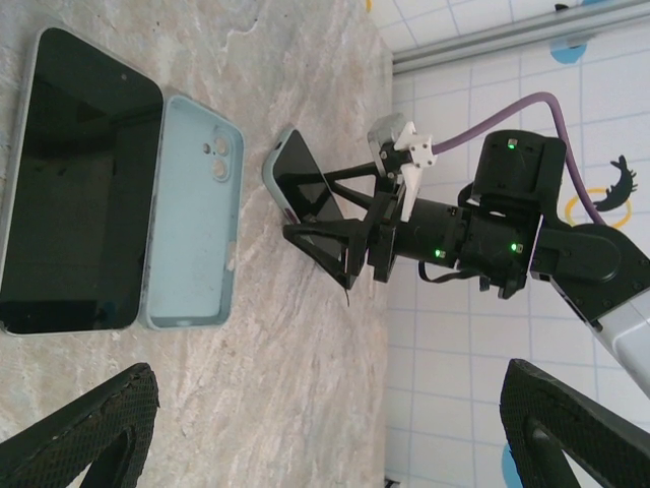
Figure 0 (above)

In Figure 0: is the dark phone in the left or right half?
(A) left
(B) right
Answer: A
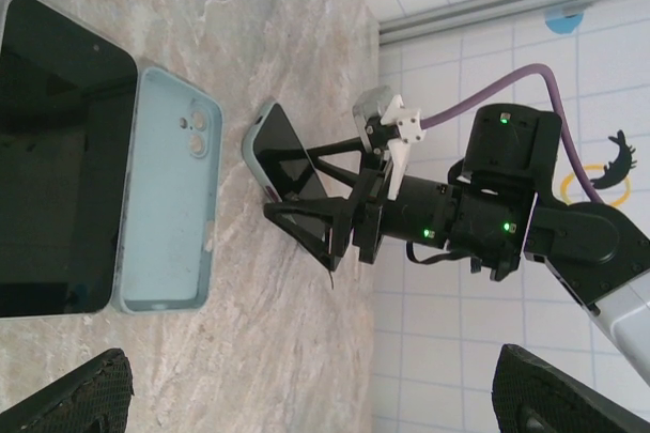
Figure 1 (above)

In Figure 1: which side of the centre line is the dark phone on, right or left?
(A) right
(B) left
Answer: B
